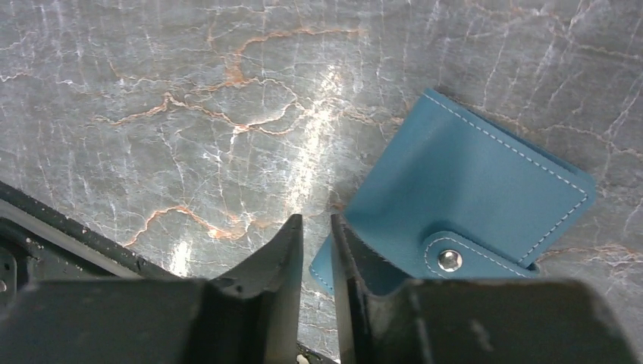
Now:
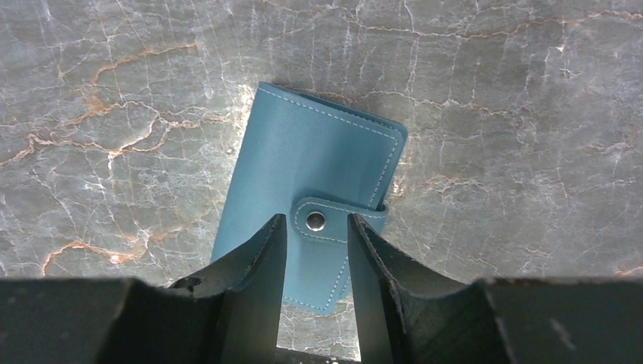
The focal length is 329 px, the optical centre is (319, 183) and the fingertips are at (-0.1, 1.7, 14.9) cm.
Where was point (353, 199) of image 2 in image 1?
[503, 248]
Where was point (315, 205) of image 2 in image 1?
[454, 243]
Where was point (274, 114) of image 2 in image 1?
[436, 128]
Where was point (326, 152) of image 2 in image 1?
[486, 186]
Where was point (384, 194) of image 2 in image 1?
[543, 252]
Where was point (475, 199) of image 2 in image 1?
out of view
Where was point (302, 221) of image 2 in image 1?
[433, 256]
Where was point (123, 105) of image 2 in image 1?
[263, 81]
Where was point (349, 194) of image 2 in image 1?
[499, 241]
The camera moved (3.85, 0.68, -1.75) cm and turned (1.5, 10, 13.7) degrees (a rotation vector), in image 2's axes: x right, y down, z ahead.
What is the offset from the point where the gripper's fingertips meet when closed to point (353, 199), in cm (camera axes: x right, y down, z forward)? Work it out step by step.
Same point in image 1: (503, 248)
Lens distortion: small
Corrected for the turn = (503, 248) rotated by (-1.5, -10, -13.7) degrees = (445, 216)
Disparity in x = 445 - 353 = 92 px
Pixels from centre = 445 - 319 = 126 px
Depth = (focal length * move right - pixels from centre * move ahead) / disparity = (329 * 3.85 - 126 * (-1.75)) / 92 = (1266.65 - (-220.5)) / 92 = 1487.15 / 92 = 16.2 cm
Right of the camera = (x - centre x) * depth / focal length = (353 - 319) * 16.2 / 329 = 1.7 cm
Down from the camera = (y - centre y) * depth / focal length = (199 - 183) * 16.2 / 329 = 0.8 cm
From the fingertips = (right, down, depth) - fingertips = (1.7, 0.8, 16.2) - (-0.1, 1.7, 14.9) = (1.8, -0.9, 1.3) cm
Is that point where the fingertips would close? no
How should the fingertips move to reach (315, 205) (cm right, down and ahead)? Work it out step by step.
Same point in image 1: (454, 243)
Lens distortion: small
Corrected for the turn = (454, 243) rotated by (-1.5, -10, -13.7) degrees = (402, 223)
Disparity in x = 402 - 315 = 87 px
Pixels from centre = 402 - 319 = 83 px
Depth = (focal length * move right - pixels from centre * move ahead) / disparity = (329 * 3.85 - 83 * (-1.75)) / 87 = (1266.65 - (-145.25)) / 87 = 1411.9 / 87 = 16.2 cm
Right of the camera = (x - centre x) * depth / focal length = (315 - 319) * 16.2 / 329 = -0.2 cm
Down from the camera = (y - centre y) * depth / focal length = (205 - 183) * 16.2 / 329 = 1.1 cm
From the fingertips = (right, down, depth) - fingertips = (-0.2, 1.1, 16.2) - (-0.1, 1.7, 14.9) = (-0.1, -0.6, 1.3) cm
Is that point where the fingertips would close? maybe
